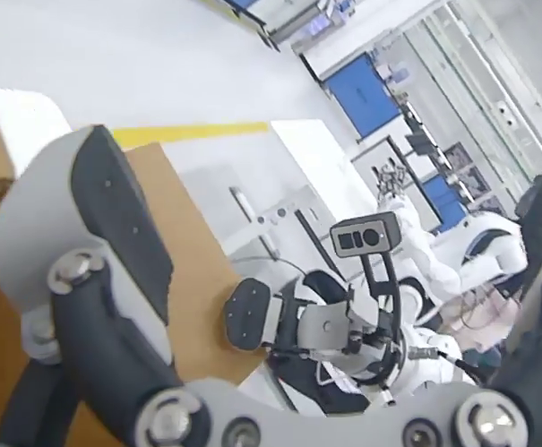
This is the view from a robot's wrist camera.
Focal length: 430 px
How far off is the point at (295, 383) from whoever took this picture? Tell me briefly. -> The depth is 183 centimeters.
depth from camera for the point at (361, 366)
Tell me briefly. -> Depth: 43 centimeters.
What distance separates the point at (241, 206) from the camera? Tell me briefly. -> About 253 centimeters from the camera.
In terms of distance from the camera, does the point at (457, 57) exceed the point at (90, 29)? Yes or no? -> Yes
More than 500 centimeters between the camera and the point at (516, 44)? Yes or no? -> Yes
